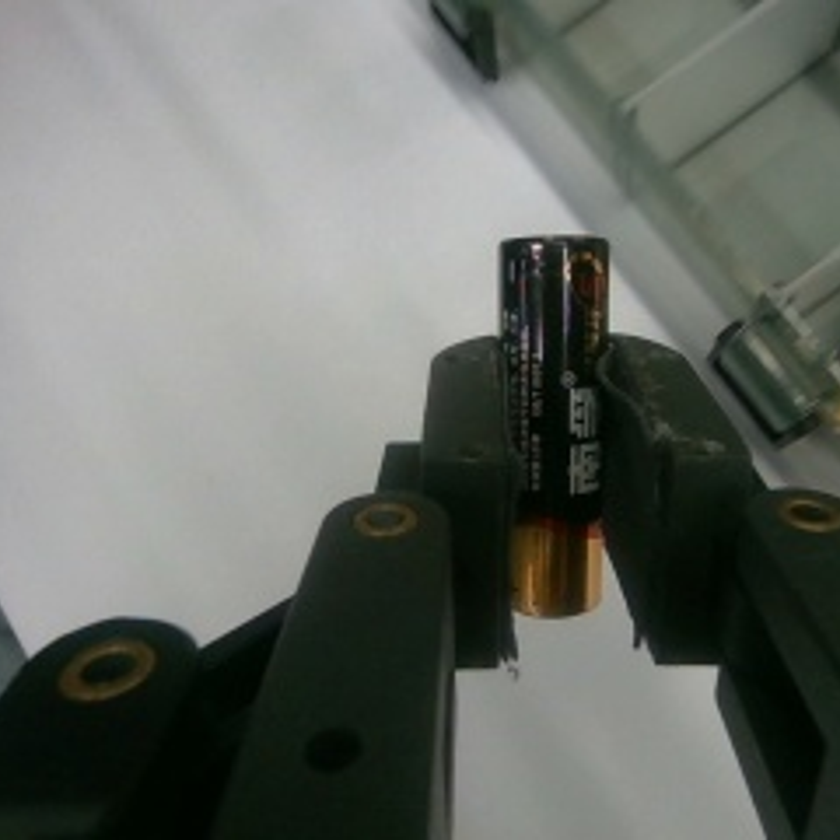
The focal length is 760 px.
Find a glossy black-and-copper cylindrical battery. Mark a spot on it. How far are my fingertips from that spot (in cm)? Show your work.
Where the fingertips would meet: at (556, 464), depth ≈ 11.2 cm
Glossy black-and-copper cylindrical battery: at (554, 267), depth ≈ 8.3 cm
Ahead = object depth - fingertip depth = 8.3 - 11.2 = -2.9 cm
Right of the fingertips ≈ -0.2 cm
Down from the fingertips ≈ -2.3 cm
Total distance = sqrt(ahead^2 + right^2 + down^2) = sqrt((-2.9)^2 + (-0.2)^2 + (-2.3)^2) = 3.7 cm
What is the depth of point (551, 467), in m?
0.087
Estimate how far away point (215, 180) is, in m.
0.212
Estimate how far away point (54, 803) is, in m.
0.047
